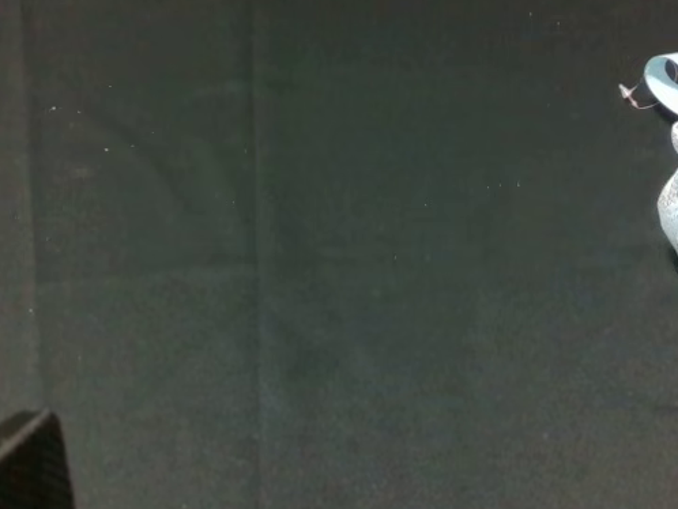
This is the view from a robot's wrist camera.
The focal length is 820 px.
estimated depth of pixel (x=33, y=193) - 16.3 inches
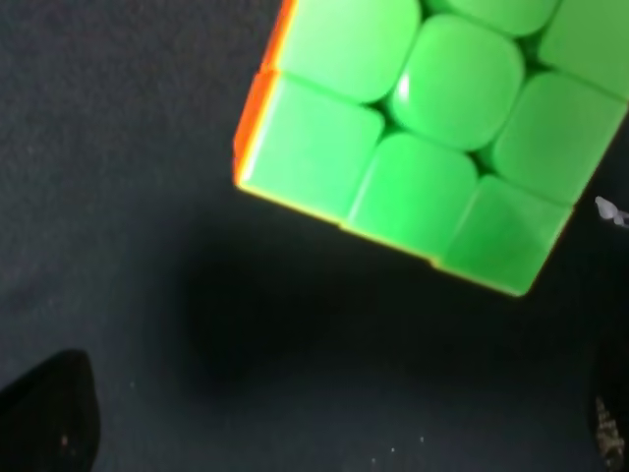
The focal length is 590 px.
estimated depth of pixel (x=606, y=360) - 4.2 inches
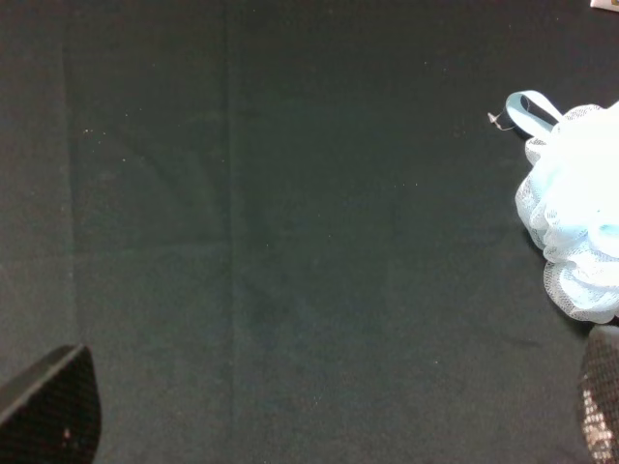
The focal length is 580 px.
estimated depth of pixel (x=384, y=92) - 18.1 inches
